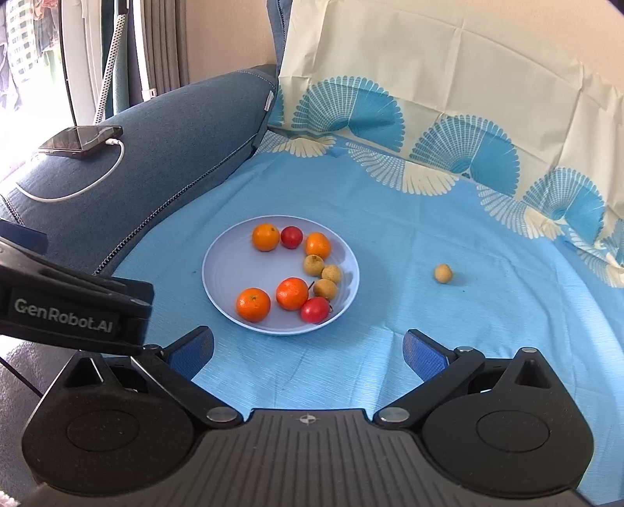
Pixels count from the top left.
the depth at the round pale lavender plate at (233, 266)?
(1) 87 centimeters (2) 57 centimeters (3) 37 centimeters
3
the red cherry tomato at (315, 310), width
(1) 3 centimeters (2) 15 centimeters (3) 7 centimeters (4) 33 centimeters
1
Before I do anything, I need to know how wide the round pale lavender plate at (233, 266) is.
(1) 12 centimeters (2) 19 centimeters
2
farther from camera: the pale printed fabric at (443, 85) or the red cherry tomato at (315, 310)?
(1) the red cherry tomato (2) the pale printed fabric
2
